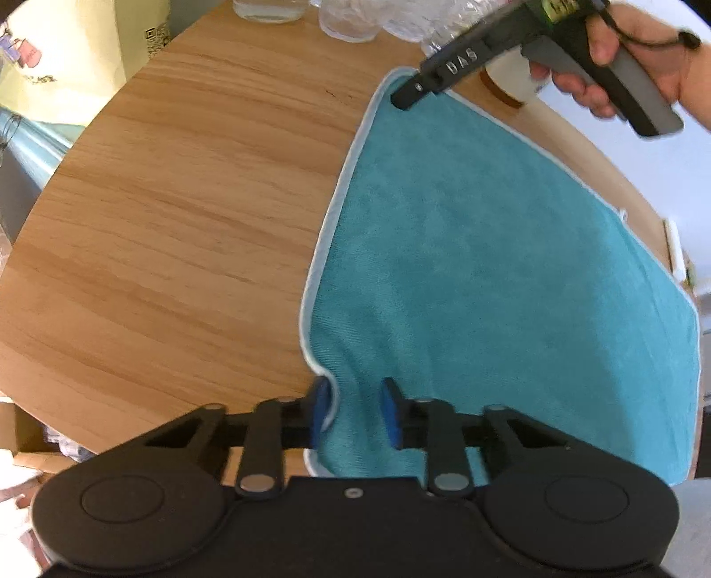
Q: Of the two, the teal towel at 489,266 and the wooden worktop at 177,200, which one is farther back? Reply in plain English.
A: When the teal towel at 489,266 and the wooden worktop at 177,200 are compared by camera distance, the farther is the teal towel.
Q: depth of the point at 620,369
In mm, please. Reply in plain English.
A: The distance between the lens and the point at 620,369 is 259 mm.
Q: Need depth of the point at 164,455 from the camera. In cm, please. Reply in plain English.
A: From the viewpoint of this photo, the point at 164,455 is 6.0 cm away.
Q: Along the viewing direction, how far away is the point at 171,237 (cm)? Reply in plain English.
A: Seen from the camera, the point at 171,237 lies at a depth of 17.1 cm.
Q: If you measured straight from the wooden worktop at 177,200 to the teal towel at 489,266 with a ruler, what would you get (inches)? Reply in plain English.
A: distance from the wooden worktop at 177,200 to the teal towel at 489,266 is roughly 8.5 in
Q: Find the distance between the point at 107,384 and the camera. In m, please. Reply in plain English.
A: Looking through the camera, the point at 107,384 is about 0.140 m away.
